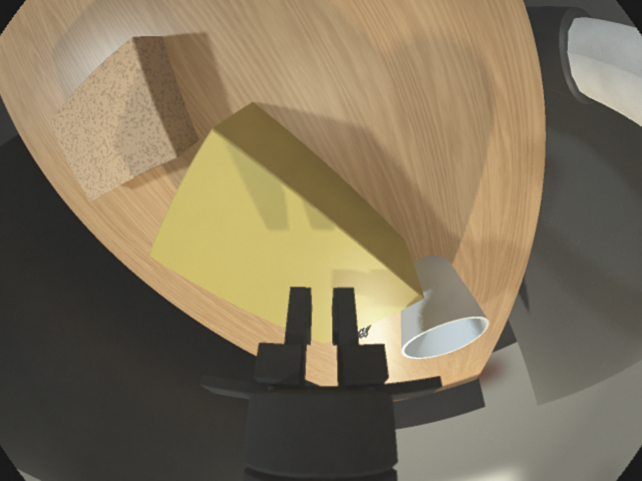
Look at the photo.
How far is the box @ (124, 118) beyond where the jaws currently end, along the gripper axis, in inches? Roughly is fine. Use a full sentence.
The gripper's remaining advance to be level with the box @ (124, 118) is 2 in.
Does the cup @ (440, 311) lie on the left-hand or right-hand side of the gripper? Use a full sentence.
Measured against the claw, the cup @ (440, 311) lies right.
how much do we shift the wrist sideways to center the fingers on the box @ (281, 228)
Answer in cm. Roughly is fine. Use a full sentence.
The left/right gap between the gripper fingers and the box @ (281, 228) measures 2 cm to the left.
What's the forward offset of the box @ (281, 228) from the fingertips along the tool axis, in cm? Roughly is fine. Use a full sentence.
The fingertips would draw even with the box @ (281, 228) after a forward move of 2 cm.
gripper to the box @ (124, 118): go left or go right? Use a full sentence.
For alignment with the box @ (124, 118), the direction of travel is left.
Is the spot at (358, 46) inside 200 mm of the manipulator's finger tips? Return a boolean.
true
